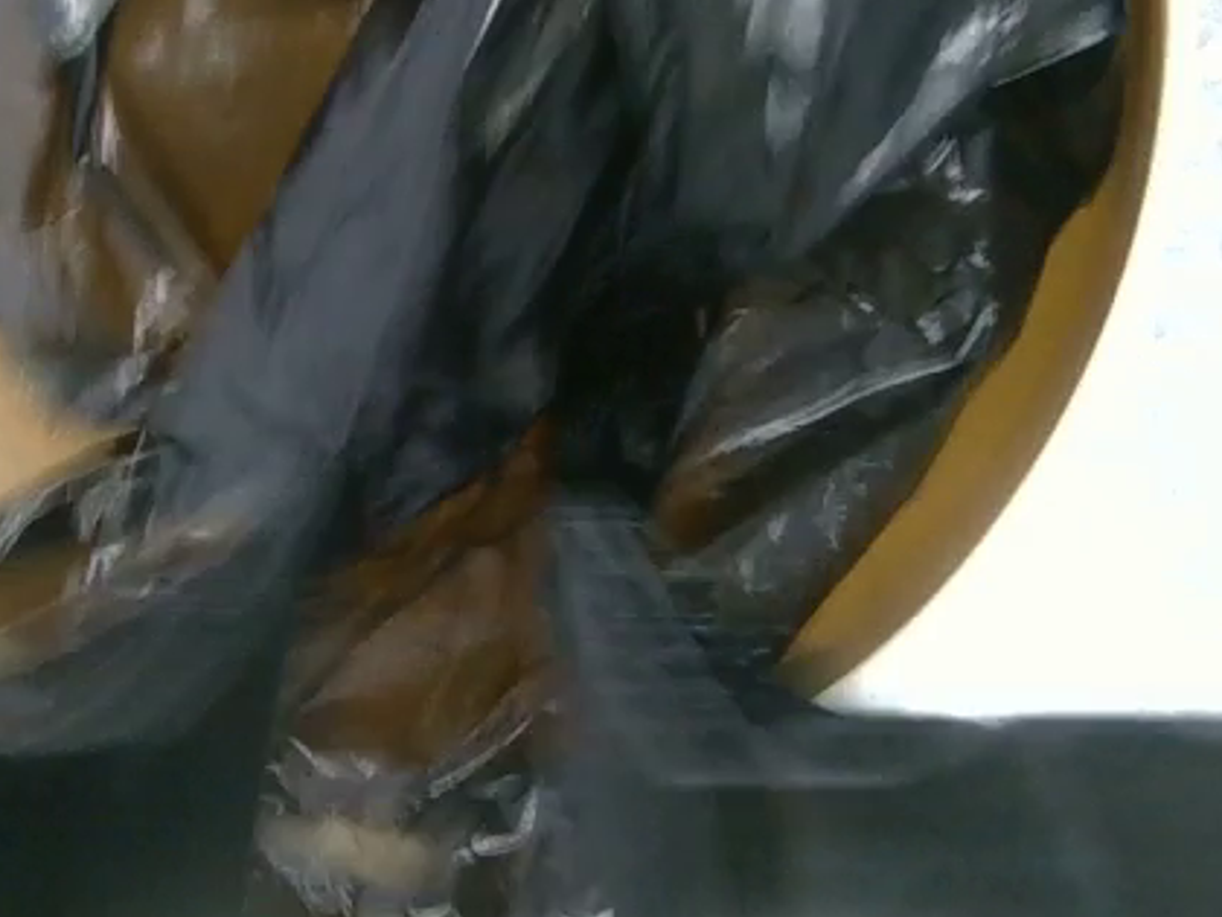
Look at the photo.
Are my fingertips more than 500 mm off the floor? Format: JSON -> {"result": false}
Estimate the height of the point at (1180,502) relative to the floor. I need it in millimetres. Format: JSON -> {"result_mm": 0}
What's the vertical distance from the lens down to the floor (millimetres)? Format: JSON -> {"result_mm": 399}
